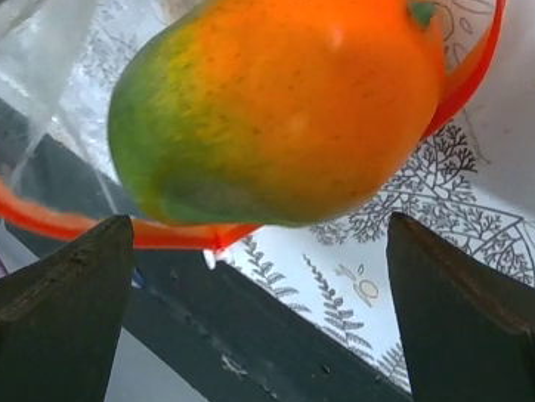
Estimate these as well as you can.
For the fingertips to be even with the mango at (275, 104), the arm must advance 0.2 inches.
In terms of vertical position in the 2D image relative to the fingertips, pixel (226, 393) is further down.
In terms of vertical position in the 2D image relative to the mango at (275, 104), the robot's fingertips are further down.
